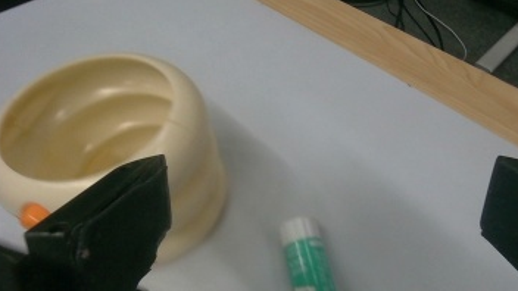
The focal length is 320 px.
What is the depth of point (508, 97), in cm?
32.3
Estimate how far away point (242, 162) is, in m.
0.252
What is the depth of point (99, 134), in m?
0.210
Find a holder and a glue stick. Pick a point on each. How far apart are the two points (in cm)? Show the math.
Holder: pixel (102, 146), depth ≈ 21.7 cm
Glue stick: pixel (311, 274), depth ≈ 18.2 cm
Gap across the image ≈ 15.8 cm
Depth gap = 21.7 − 18.2 = 3.5 cm
Distance = √(gap across the image² + depth gap²) = √(15.8² + 3.5²) = 16.2 cm
